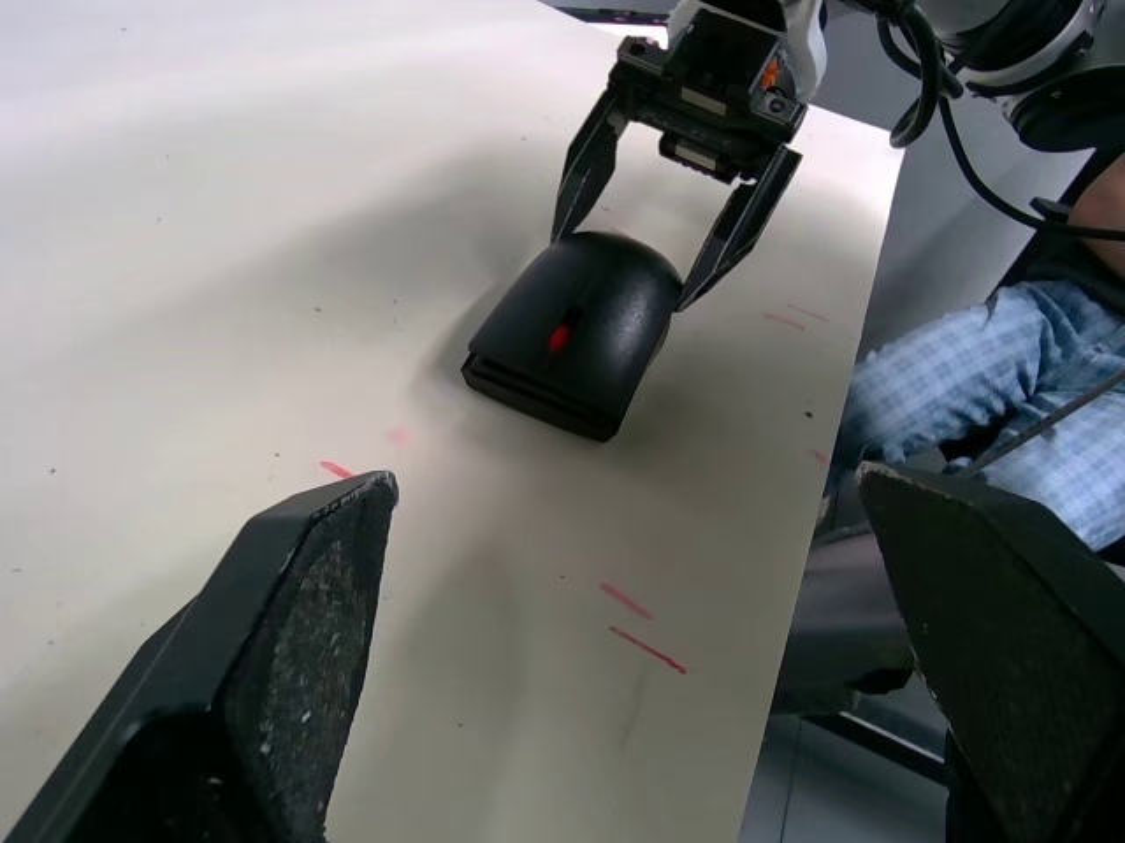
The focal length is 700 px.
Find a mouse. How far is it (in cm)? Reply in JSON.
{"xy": [565, 350], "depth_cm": 23.0}
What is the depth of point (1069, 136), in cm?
32.7
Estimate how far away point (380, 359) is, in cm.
24.2
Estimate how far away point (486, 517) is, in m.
0.198
